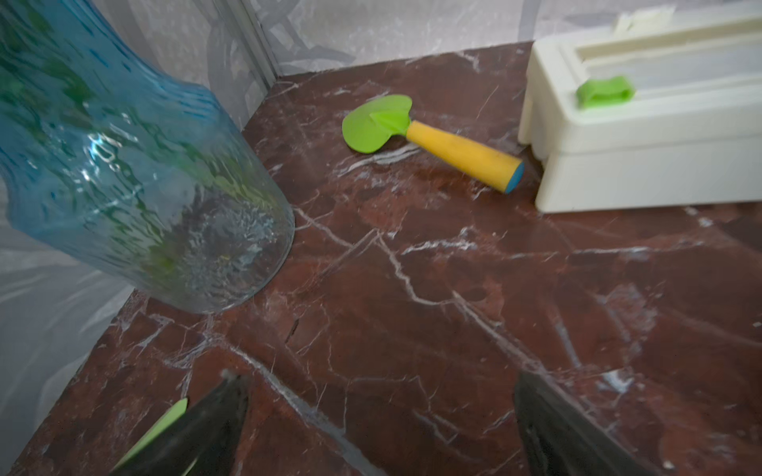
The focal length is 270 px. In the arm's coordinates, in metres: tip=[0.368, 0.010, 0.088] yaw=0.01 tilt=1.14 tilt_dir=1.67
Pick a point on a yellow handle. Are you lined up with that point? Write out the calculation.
Yellow handle: at (490, 166)
Where the gripper would land, going straight down: (404, 413)
Error right in the picture ~ 0.079 m
Error up in the picture ~ 0.146 m
Picture right, in the arm's axes = (cos(yaw), sin(yaw)) = (cos(0.01), sin(0.01)) = (1.000, 0.010)
Picture up, in the arm's axes = (-sin(yaw), cos(yaw)) = (-0.010, 1.000)
Move = error right * picture right + error up * picture up = 0.079 * (1.000, 0.010) + 0.146 * (-0.010, 1.000) = (0.078, 0.147) m
Target = tip + move = (0.368, 0.010) + (0.078, 0.147) = (0.446, 0.157) m
Distance to move = sqrt(0.078**2 + 0.147**2) = 0.166 m
Lined up (within 0.02 m)? 0.166 >= 0.02, so no
